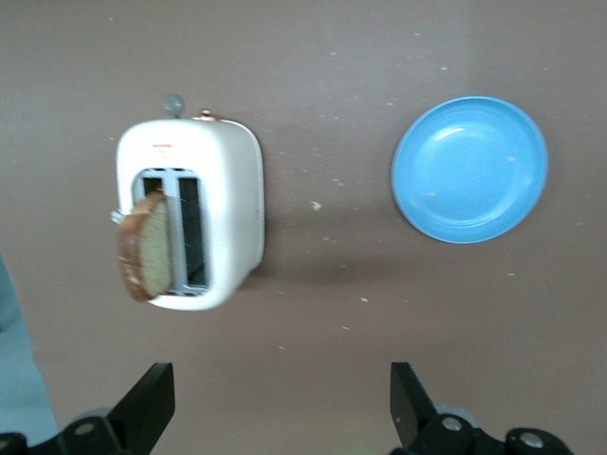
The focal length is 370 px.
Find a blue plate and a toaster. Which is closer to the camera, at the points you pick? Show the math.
Blue plate: at (469, 170), depth: about 50.8 cm
Toaster: at (204, 213), depth: about 40.7 cm
Comparison: 40.7 < 50.8
Closer: toaster
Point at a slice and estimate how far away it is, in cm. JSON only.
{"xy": [145, 248], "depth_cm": 36.8}
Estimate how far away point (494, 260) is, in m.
0.544
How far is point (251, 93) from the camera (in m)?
0.522
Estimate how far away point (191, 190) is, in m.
0.421
